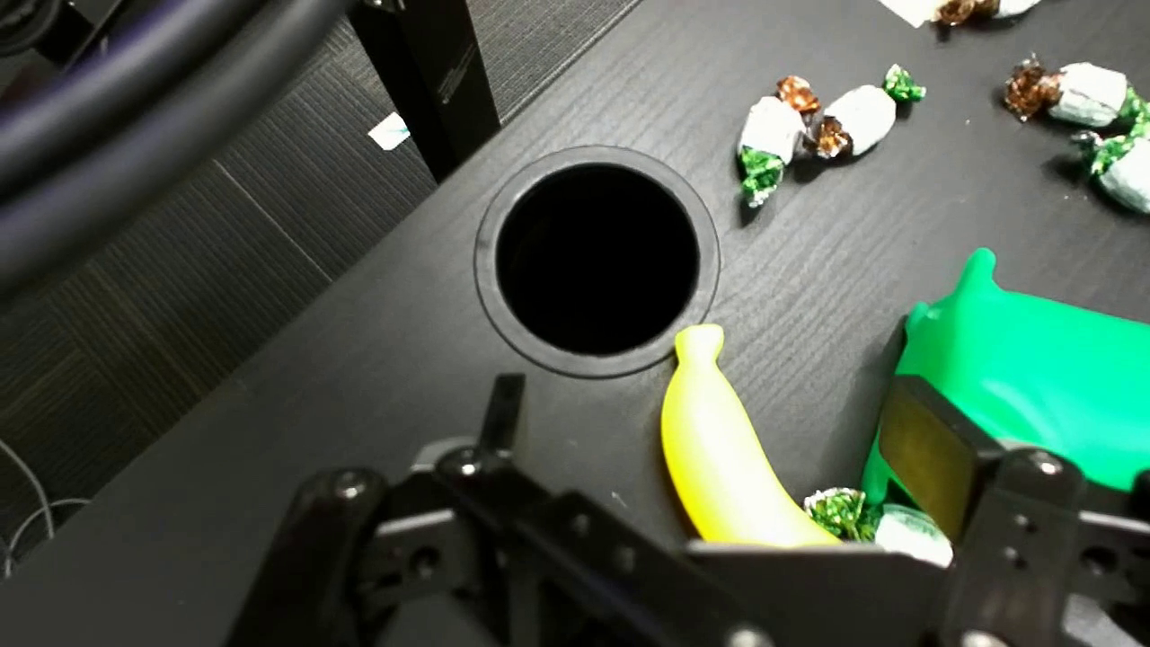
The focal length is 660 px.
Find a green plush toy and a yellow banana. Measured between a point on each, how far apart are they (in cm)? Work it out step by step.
Green plush toy: pixel (1043, 359), depth ≈ 17.6 cm
Yellow banana: pixel (719, 440), depth ≈ 21.2 cm
Gap in the image plane ≈ 8.4 cm
Depth gap = 21.2 - 17.6 = 3.6 cm
Distance = √(gap in the image plane² + depth gap²) = √(8.4² + 3.6²) = 9.1 cm
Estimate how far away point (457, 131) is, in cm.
64.2
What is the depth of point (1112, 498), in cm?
11.4
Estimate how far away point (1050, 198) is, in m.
0.247
